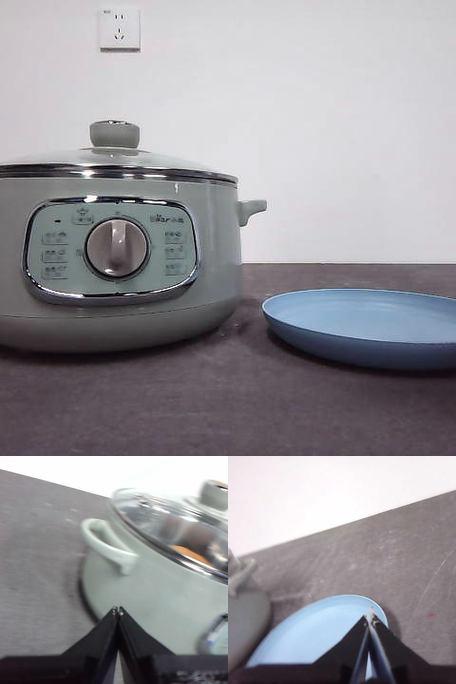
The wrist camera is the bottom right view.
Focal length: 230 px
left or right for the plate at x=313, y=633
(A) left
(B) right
A
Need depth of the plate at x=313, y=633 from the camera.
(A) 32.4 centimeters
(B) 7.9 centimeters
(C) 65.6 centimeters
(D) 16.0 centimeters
A
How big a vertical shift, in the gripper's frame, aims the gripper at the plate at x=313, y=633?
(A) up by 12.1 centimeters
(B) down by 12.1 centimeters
B
